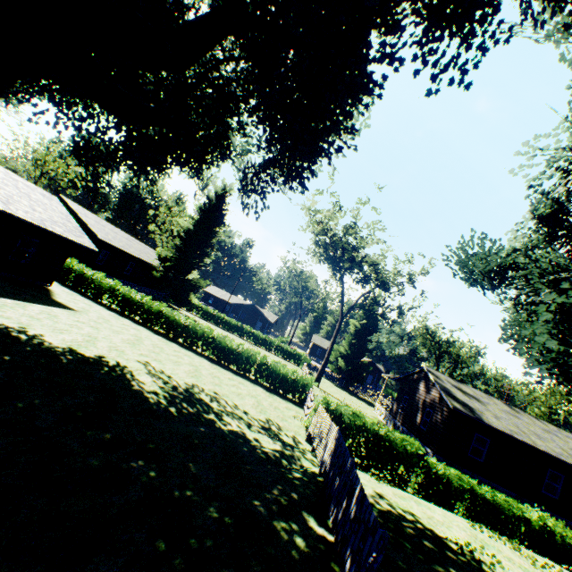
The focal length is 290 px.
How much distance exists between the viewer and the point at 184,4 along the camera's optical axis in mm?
12789

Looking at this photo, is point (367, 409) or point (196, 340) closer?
point (196, 340)

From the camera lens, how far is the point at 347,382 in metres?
42.9

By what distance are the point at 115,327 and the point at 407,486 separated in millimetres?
18069

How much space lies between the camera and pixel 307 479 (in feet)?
25.3

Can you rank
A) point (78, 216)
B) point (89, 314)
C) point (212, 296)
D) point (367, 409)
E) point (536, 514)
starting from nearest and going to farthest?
1. point (536, 514)
2. point (89, 314)
3. point (78, 216)
4. point (367, 409)
5. point (212, 296)

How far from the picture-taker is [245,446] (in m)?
9.02

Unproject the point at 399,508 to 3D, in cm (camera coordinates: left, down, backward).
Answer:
(-327, 637, -820)

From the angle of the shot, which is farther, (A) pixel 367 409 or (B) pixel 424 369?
(A) pixel 367 409

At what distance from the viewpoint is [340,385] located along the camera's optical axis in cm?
4484

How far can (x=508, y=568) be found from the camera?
6.91 meters

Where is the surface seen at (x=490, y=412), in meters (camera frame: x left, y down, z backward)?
(-14.89, 9.22, -20.86)

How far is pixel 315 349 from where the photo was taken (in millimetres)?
78188

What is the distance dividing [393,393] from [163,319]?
2776 inches

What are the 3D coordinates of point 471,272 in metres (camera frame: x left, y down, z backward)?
(-13.46, -1.01, -20.75)

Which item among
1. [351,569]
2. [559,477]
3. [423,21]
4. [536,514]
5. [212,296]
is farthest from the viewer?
[212,296]

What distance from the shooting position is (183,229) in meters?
39.5

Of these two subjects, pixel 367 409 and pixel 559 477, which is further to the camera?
pixel 367 409

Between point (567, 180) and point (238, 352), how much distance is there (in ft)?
68.8

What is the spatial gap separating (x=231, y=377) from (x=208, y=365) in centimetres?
171

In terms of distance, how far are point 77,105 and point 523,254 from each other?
84.9ft

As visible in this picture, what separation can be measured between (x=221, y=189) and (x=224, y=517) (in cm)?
4116

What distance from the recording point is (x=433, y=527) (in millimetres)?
7676
